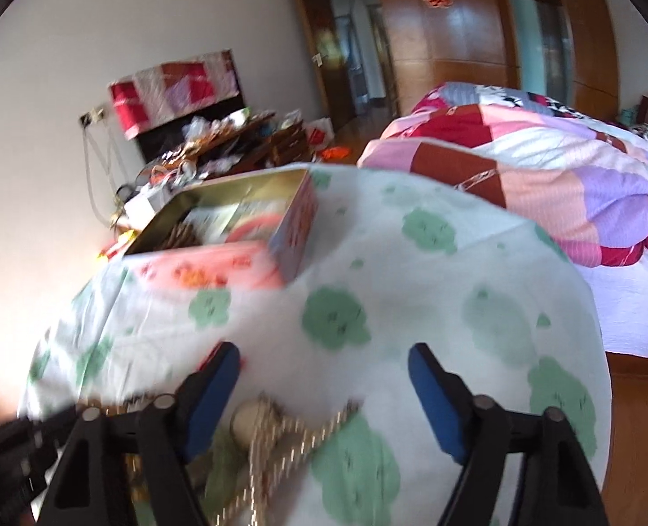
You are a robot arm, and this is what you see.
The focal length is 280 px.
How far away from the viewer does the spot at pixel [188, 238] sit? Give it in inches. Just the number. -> 12
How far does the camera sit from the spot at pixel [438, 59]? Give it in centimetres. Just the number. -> 203
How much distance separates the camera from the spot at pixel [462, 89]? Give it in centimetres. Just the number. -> 111
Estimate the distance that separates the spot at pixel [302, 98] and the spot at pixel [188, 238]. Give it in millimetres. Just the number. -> 2771
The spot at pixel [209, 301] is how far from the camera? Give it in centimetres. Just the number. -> 24
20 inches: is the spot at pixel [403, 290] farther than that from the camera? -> nope
